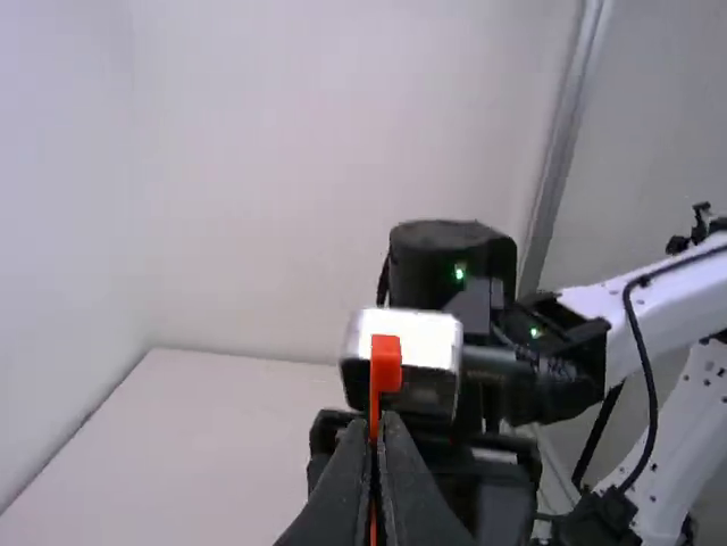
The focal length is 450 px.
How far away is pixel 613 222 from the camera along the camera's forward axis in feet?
2.945

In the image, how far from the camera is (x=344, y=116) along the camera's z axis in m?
0.828

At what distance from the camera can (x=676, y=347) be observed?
0.328 m

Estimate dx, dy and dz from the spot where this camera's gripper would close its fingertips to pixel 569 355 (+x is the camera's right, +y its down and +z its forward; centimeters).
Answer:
(12.0, 1.3, 17.6)

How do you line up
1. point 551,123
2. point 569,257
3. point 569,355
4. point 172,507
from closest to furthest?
point 569,355 < point 172,507 < point 551,123 < point 569,257

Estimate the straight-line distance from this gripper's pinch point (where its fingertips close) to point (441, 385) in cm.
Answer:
6.1

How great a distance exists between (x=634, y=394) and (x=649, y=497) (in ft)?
2.157

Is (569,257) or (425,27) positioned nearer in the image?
(425,27)

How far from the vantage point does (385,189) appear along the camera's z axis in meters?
0.875

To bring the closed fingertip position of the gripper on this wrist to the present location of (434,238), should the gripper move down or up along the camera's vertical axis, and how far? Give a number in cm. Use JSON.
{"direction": "up", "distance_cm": 5.6}

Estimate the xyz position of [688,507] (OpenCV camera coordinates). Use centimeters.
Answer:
(29.9, 21.8, 41.7)

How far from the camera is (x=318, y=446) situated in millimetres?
195

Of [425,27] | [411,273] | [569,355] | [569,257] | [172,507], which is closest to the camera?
[411,273]

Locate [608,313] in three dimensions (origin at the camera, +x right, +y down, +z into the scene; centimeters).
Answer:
(16.0, 2.5, 30.1)

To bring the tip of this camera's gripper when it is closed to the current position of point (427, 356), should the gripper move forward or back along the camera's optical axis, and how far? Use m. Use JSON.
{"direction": "forward", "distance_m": 0.051}

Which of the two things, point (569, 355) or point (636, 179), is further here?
point (636, 179)

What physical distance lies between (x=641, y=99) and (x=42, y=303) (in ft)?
3.448

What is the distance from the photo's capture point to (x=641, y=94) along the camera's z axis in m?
0.811

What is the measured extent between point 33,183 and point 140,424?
1.341 feet

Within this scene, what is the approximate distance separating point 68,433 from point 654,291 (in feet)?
2.739

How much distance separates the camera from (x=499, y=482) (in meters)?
0.169

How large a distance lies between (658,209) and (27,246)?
3.560ft

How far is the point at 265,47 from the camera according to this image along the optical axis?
785 mm

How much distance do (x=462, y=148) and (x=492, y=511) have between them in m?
0.777

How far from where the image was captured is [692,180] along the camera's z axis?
86.5cm

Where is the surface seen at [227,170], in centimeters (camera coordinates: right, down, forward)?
(-28.2, -20.7, 85.7)

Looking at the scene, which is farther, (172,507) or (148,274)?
(148,274)
